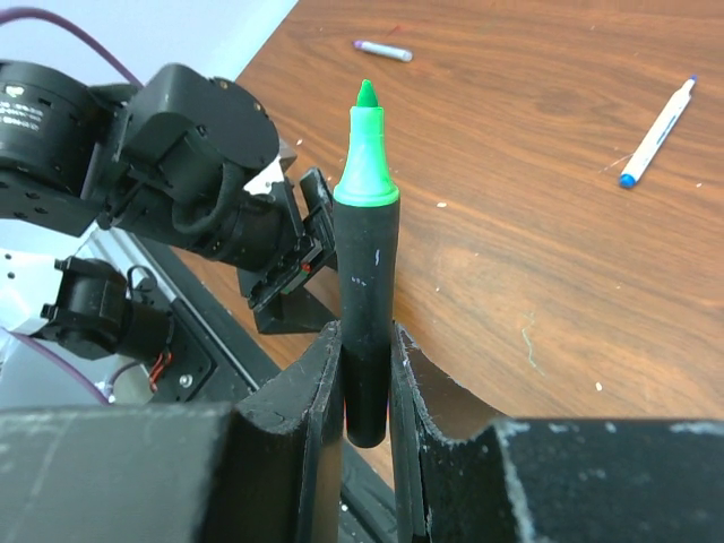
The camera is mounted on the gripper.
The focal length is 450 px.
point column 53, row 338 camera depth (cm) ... 42.0
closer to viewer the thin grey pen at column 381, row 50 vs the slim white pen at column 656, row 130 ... slim white pen
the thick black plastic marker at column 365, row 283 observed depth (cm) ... 10.8
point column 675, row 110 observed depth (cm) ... 36.2
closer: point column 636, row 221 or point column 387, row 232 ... point column 387, row 232
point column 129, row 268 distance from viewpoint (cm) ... 59.4
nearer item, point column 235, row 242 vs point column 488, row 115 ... point column 235, row 242
